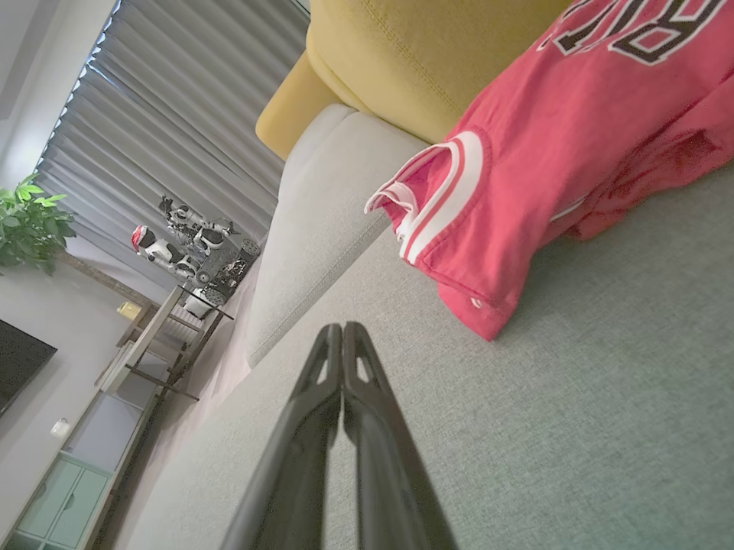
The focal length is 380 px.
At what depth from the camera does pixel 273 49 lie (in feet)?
10.896

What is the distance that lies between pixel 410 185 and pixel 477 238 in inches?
5.25

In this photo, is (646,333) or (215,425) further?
(215,425)

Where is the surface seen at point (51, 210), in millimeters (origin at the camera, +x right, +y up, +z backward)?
(-2606, 544, -2933)

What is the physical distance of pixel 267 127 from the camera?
2.827m

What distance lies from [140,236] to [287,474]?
13.525 ft

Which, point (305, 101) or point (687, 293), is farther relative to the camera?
point (305, 101)

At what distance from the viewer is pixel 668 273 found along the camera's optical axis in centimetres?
17.6

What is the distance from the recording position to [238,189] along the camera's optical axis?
3760 mm

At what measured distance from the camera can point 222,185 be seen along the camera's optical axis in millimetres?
3719

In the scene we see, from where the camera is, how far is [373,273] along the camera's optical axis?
0.393 m

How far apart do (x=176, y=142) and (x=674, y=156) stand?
4025 millimetres

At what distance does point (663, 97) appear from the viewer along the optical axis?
0.183 m

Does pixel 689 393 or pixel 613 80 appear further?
pixel 613 80

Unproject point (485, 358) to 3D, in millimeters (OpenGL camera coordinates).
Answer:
(68, -48, -218)

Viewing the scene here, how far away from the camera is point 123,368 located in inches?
78.60

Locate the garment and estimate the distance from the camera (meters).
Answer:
(576, 130), 0.184 meters

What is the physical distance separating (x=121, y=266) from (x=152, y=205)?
74.9 cm
